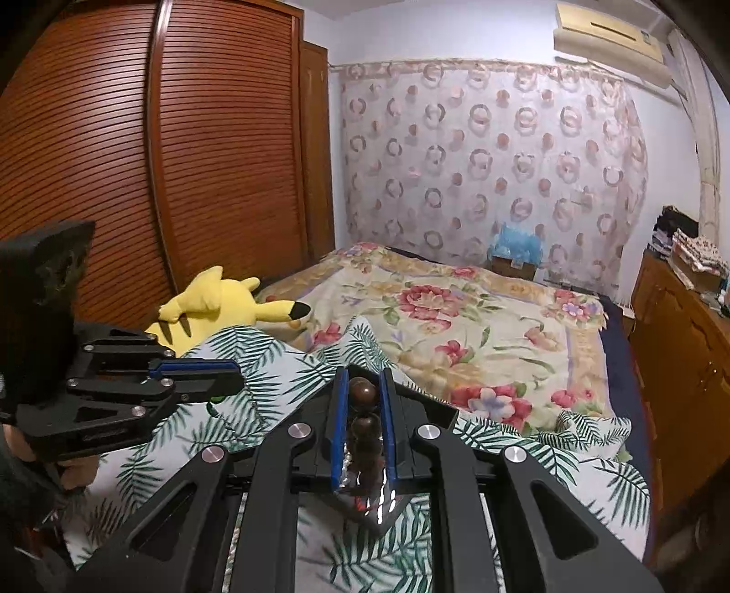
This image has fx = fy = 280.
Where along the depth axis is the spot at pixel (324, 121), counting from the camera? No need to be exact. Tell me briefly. The z-distance from the camera to the spot at pixel (324, 121) is 191 centimeters.
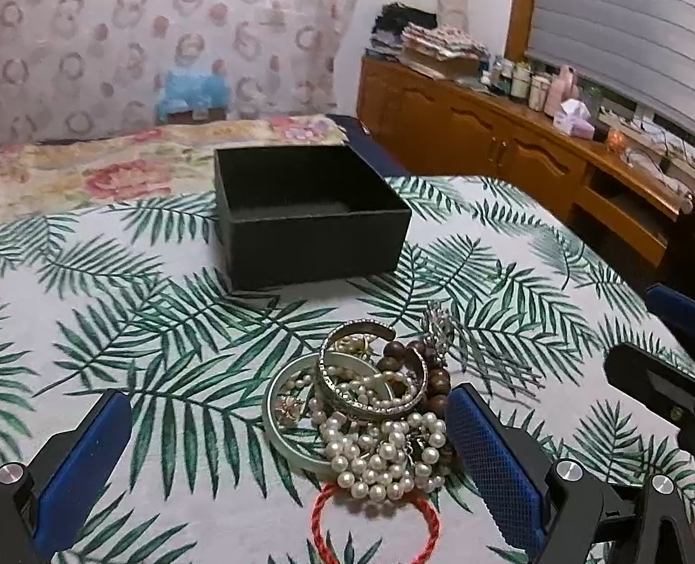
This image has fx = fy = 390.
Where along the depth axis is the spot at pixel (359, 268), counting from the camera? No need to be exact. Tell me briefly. The z-distance from the camera to the spot at pixel (359, 268) is 29 centimeters.
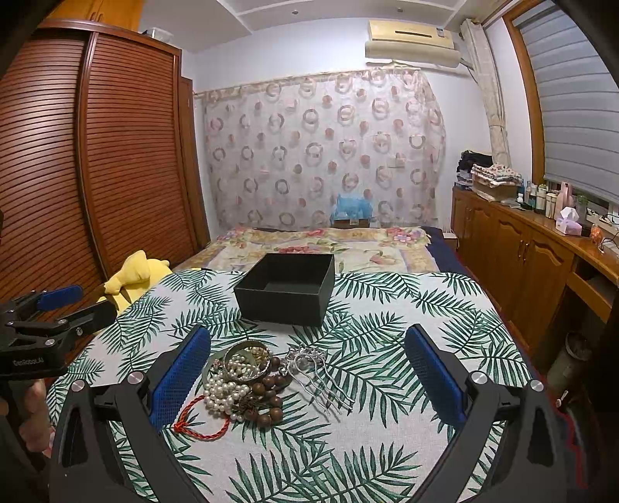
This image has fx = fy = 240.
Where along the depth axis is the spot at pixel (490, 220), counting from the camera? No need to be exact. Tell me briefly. The z-distance from the camera to the spot at pixel (490, 220) is 130 centimeters.
